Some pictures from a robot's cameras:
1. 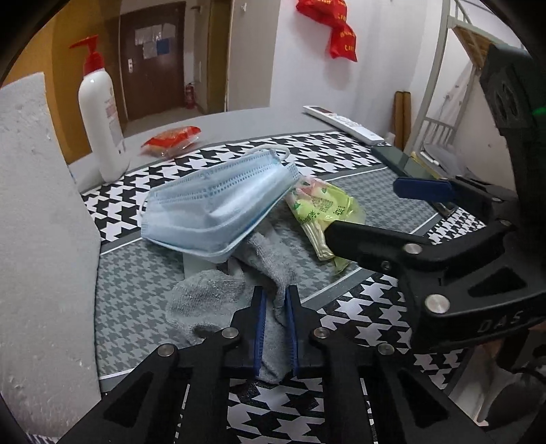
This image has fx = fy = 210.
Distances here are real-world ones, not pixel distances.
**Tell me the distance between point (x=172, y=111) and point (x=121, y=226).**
~140.9 inches

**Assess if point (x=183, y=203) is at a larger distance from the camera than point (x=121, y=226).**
No

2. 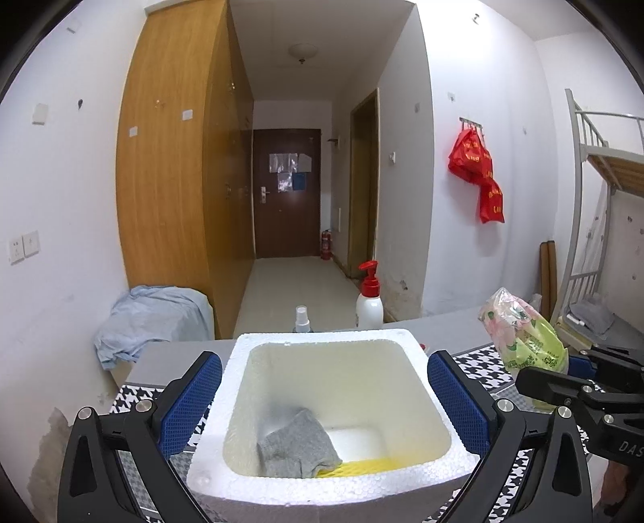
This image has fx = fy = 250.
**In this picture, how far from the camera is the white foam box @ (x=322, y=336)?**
I'd say 9.7 inches.

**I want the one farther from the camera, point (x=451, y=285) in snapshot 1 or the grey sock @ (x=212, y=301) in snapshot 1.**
It would be the grey sock @ (x=212, y=301) in snapshot 1.

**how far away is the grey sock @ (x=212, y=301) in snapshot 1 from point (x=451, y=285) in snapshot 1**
That's roughly 4.3 inches.

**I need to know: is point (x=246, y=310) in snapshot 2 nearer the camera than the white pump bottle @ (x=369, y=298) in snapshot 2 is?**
No

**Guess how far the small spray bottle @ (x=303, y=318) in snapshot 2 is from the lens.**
14.8 inches, roughly.

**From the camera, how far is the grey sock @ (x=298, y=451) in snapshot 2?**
8.3 inches.

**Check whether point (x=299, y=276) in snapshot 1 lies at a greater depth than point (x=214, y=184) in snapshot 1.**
Yes

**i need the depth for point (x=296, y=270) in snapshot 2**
Around 130.4 inches.

